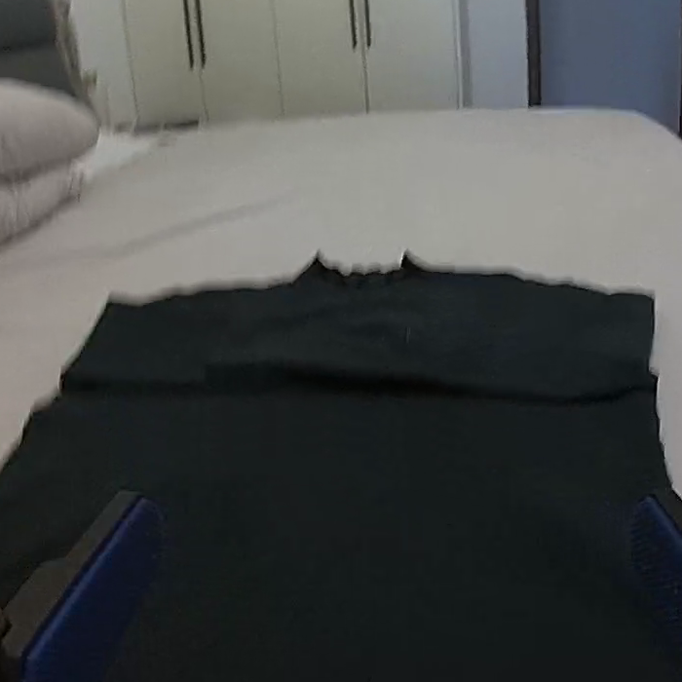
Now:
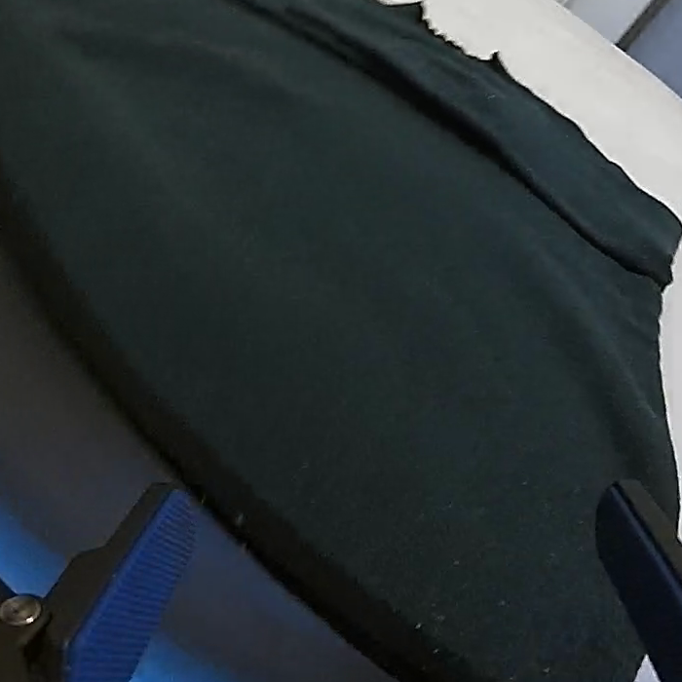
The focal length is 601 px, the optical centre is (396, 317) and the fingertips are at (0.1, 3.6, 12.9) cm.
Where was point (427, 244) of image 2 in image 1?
[404, 551]
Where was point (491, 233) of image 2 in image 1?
[460, 491]
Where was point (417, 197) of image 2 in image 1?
[382, 505]
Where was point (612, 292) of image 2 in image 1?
[599, 447]
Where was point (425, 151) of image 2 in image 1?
[375, 443]
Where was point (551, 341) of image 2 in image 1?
[550, 560]
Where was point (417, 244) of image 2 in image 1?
[396, 558]
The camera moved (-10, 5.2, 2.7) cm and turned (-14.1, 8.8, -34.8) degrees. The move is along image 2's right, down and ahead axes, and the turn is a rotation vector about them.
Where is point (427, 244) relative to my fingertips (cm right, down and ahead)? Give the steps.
Match in image 1: (404, 551)
Lens distortion: small
With the camera's turn undone = (404, 551) rotated by (14.1, -8.8, 34.8) degrees = (230, 342)
Disparity in x = 230 - 427 = -197 px
Pixels from centre = 230 - 396 = -166 px
Depth = (focal length * move right - pixels from centre * move ahead) / disparity = (601 * (-10) - (-166) * 2.7) / (-197) = (-6010 - (-448.2)) / (-197) = -5561.8 / (-197) = 28.2 cm
Right of the camera = (x - centre x) * depth / focal length = (427 - 396) * 28.2 / 601 = 1.5 cm
Down from the camera = (y - centre y) * depth / focal length = (244 - 317) * 28.2 / 601 = -3.4 cm
Offset = (right, down, depth) - fingertips = (1.5, -3.4, 28.2) - (0.1, 3.6, 12.9) = (1.4, -7.0, 15.3) cm
Would closing now pinch that exact spot? no
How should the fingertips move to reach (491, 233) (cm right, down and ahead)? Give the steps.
Match in image 1: (460, 491)
Lens distortion: small
With the camera's turn undone = (460, 491) rotated by (14.1, -8.8, 34.8) degrees = (308, 326)
Disparity in x = 308 - 491 = -183 px
Pixels from centre = 308 - 396 = -88 px
Depth = (focal length * move right - pixels from centre * move ahead) / disparity = (601 * (-10) - (-88) * 2.7) / (-183) = (-6010 - (-237.6)) / (-183) = -5772.4 / (-183) = 31.5 cm
Right of the camera: about 5.1 cm
Down from the camera: about -4.5 cm
Offset = (right, down, depth) - fingertips = (5.1, -4.5, 31.5) - (0.1, 3.6, 12.9) = (5.0, -8.1, 18.6) cm
Would closing now pinch that exact spot? no
